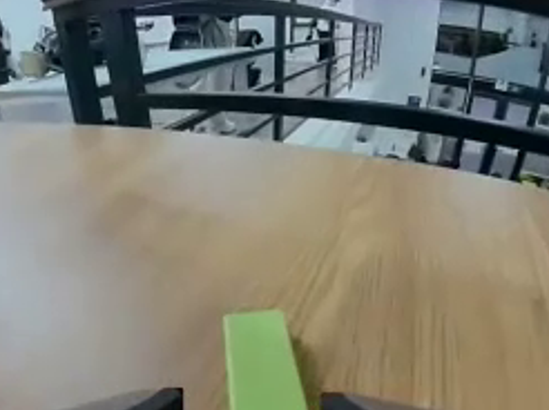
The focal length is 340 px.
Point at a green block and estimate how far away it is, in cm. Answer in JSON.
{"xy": [264, 375], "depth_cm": 13.1}
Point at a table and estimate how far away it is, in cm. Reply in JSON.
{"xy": [507, 299], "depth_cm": 17.8}
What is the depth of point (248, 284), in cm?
20.0
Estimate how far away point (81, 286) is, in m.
0.20
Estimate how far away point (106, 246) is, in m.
0.23
